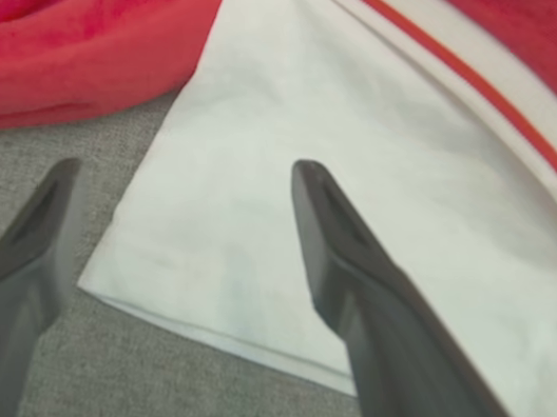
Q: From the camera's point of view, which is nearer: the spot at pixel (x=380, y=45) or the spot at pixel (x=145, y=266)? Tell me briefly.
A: The spot at pixel (x=145, y=266).
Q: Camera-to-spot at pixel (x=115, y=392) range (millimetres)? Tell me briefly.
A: Around 127 mm.
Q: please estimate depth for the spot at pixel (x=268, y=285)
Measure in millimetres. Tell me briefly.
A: The spot at pixel (x=268, y=285) sits about 142 mm away.
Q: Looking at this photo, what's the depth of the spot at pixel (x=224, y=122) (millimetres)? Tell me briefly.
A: About 149 mm from the camera.
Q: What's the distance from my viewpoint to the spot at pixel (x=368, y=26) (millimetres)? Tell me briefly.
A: Maybe 155 mm.
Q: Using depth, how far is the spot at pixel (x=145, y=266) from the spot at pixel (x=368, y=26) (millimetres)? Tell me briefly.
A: The distance is about 94 mm.
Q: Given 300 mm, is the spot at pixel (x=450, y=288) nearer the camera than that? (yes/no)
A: yes
